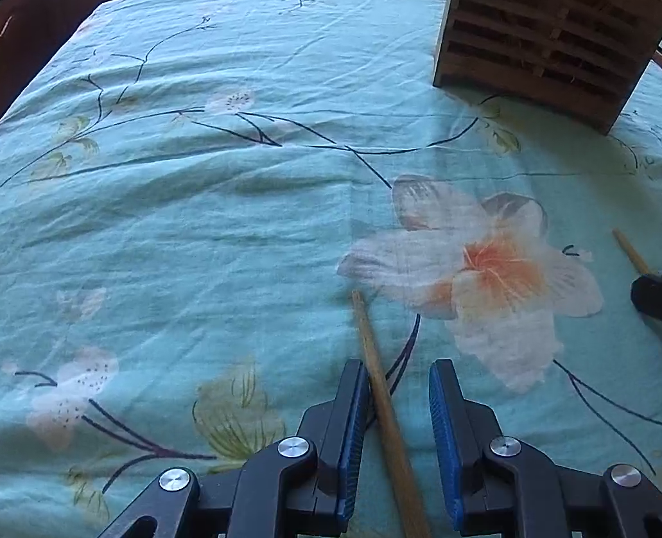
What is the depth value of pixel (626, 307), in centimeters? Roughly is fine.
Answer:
16 centimeters
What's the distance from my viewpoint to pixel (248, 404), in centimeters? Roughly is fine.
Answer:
14 centimeters
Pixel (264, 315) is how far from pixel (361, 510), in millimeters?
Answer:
81 millimeters
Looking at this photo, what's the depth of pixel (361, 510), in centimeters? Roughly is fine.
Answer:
12 centimeters
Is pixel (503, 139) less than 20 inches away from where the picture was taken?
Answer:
Yes
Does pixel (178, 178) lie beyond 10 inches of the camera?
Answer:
No
